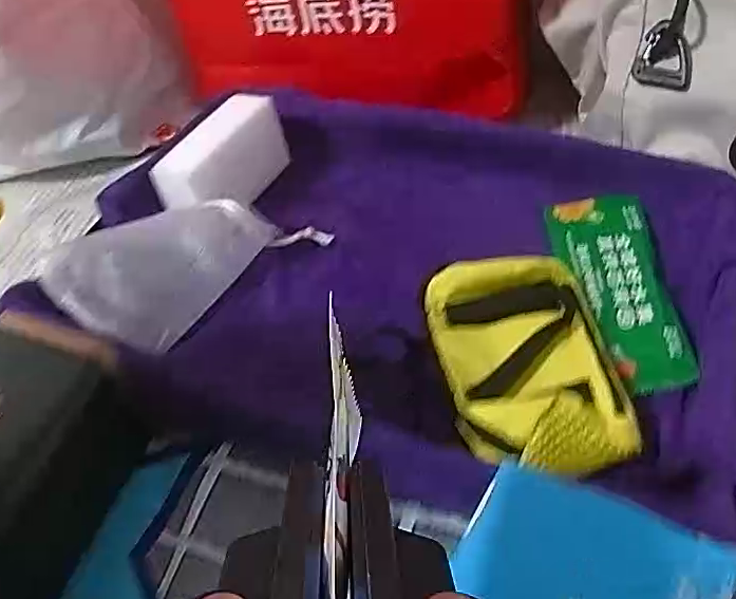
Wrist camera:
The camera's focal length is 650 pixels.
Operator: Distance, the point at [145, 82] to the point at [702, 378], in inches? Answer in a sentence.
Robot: The point at [145, 82] and the point at [702, 378] are 16.0 inches apart.
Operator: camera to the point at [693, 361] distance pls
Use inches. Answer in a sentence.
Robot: The point at [693, 361] lies at roughly 10.3 inches from the camera.
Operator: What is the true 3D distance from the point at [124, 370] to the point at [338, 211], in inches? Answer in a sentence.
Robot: The estimated distance from the point at [338, 211] to the point at [124, 370] is 6.5 inches.
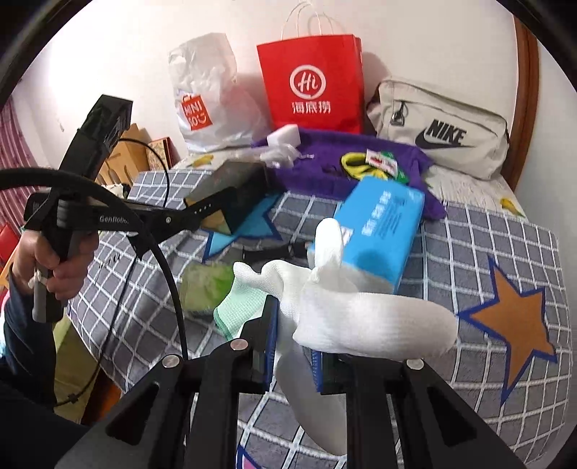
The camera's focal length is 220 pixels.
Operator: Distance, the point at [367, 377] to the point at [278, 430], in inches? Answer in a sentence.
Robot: The point at [367, 377] and the point at [278, 430] are 5.6 inches apart.
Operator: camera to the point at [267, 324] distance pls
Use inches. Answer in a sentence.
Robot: The point at [267, 324] lies at roughly 3.6 inches from the camera.
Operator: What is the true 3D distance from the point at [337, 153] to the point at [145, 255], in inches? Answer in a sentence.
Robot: The estimated distance from the point at [145, 255] to the point at [337, 153] is 16.9 inches.
